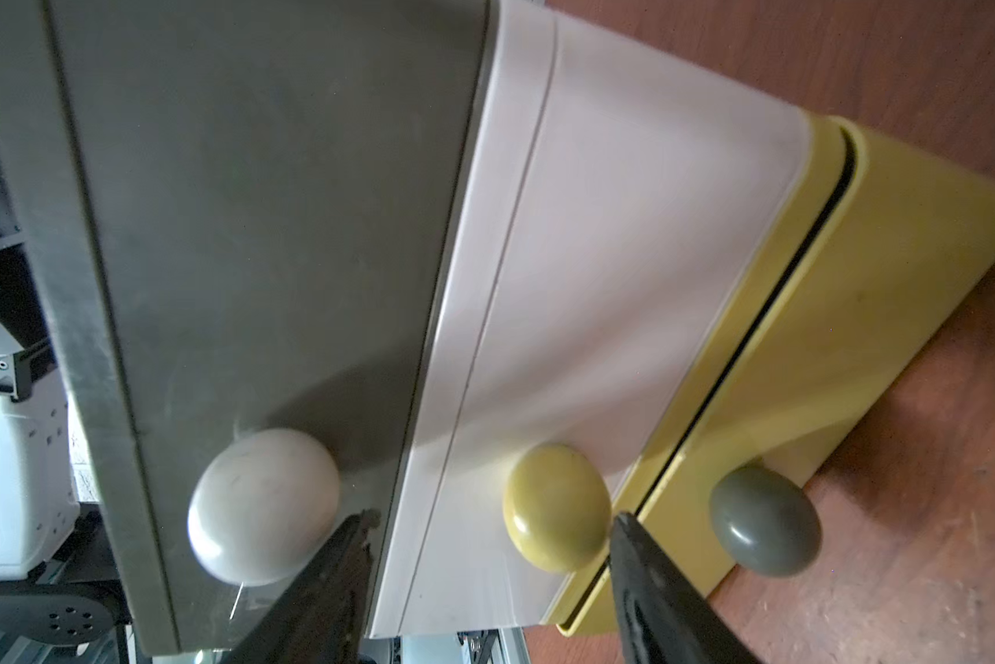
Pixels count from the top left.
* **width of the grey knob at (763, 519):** 2.7 cm
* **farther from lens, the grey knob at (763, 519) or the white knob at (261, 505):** The grey knob
